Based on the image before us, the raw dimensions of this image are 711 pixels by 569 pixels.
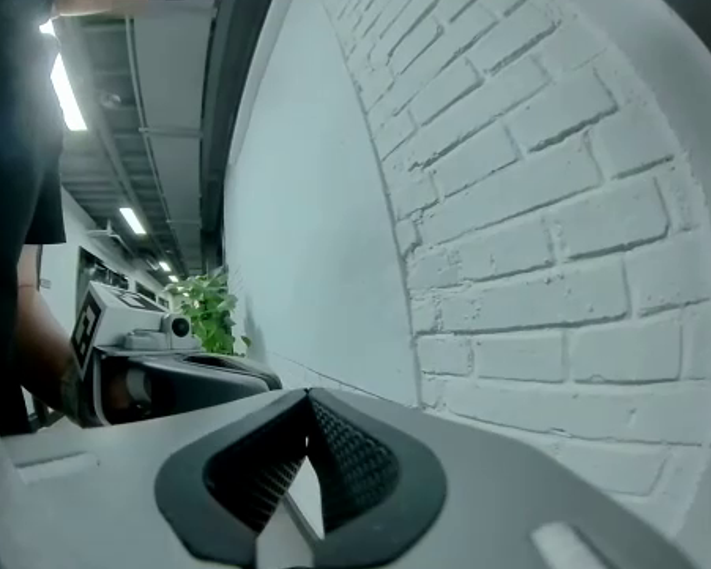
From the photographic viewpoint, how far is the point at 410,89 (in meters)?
0.34

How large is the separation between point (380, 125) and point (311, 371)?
702 millimetres

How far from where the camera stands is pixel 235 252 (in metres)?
2.02

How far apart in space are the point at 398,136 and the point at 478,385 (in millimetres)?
409

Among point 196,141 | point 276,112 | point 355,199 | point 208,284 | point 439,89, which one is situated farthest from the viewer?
point 196,141

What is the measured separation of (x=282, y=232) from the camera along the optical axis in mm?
876

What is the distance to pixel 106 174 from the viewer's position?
1.85 meters

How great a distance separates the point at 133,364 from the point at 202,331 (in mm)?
1299

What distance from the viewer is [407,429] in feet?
0.24

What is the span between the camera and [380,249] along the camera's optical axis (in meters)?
0.44

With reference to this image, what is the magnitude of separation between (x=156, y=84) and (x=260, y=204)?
141.0 cm

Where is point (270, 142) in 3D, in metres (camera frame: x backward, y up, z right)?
(-0.962, 0.669, -0.381)

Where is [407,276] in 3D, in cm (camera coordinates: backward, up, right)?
(-39.8, 1.3, 8.7)

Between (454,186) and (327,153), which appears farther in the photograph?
(327,153)

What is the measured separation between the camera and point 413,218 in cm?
37.6

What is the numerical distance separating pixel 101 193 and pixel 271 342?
3.66m

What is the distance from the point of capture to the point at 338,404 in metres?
0.09

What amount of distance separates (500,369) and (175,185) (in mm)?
3344

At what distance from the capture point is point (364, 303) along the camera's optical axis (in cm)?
49.4

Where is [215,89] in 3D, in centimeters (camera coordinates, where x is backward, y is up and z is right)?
(-149.8, 174.6, -117.5)

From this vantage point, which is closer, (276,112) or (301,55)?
(301,55)

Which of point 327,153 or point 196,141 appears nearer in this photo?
point 327,153

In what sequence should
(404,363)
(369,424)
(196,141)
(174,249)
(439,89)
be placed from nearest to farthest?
(369,424) < (439,89) < (404,363) < (196,141) < (174,249)
